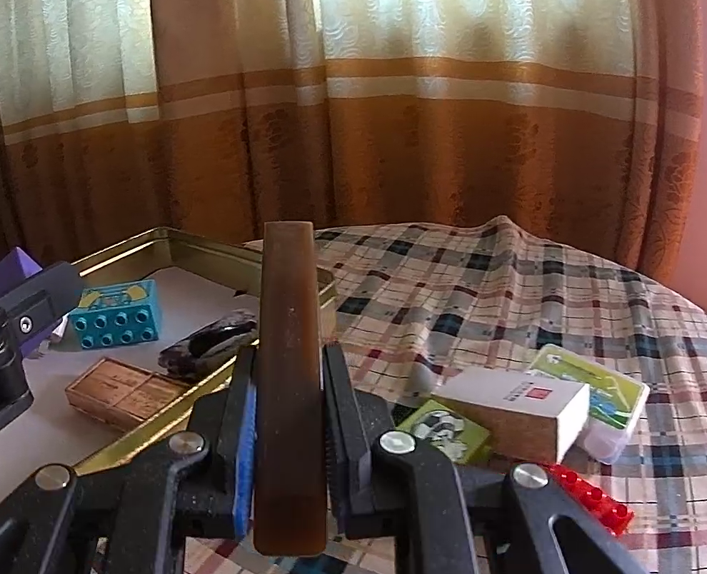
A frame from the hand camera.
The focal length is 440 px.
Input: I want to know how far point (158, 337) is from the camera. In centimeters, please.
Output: 29.7cm
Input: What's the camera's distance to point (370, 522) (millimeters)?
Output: 71mm
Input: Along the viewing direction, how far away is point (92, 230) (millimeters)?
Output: 1039mm
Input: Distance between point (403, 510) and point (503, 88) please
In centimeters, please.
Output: 65.1cm
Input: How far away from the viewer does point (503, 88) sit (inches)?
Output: 23.0in
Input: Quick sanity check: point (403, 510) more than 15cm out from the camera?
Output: no
